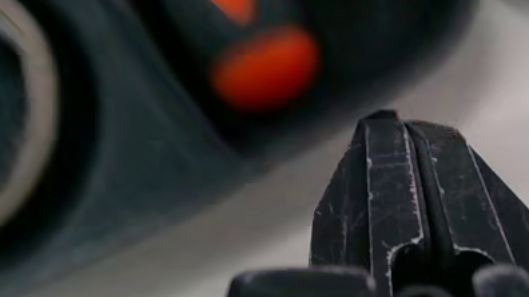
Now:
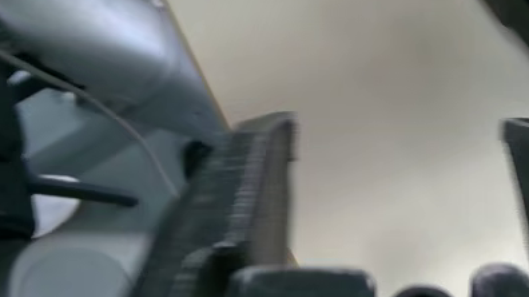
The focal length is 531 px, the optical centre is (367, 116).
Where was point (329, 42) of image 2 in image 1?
out of view
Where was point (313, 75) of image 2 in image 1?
out of view
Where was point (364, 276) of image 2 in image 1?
on the gripper
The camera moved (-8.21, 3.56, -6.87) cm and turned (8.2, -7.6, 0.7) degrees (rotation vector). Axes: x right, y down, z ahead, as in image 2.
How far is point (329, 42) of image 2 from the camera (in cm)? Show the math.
In image 1: out of view, so can't triangulate
Depth by eye: about 19.1 cm
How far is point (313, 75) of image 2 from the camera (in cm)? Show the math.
In image 1: out of view, so can't triangulate
Depth by eye: about 18.6 cm
